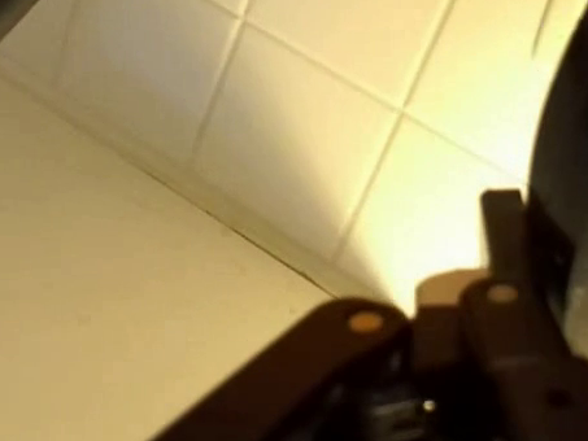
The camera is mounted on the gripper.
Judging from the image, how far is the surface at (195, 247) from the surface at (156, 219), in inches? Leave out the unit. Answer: 1.2
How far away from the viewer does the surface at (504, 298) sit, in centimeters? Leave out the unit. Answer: 12.4
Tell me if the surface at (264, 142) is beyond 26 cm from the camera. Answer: yes
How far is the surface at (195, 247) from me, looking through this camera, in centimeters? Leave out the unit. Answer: 59.1
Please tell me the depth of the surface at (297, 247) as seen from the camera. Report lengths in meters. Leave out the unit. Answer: 0.609
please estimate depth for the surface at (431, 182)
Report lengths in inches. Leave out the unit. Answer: 21.7
